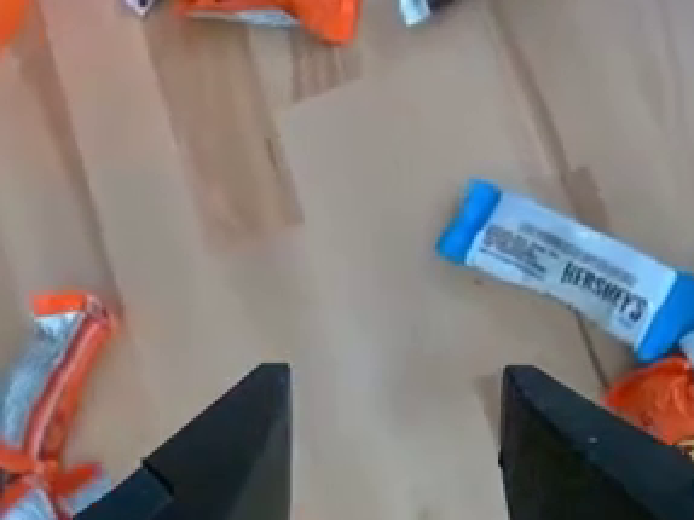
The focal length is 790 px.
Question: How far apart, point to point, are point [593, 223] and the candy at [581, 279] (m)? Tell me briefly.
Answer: The distance separating point [593, 223] and the candy at [581, 279] is roughly 0.029 m.

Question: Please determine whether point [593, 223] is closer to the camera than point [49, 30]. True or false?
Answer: True.

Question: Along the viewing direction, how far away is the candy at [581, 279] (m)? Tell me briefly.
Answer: The range from the camera to the candy at [581, 279] is 0.278 m.

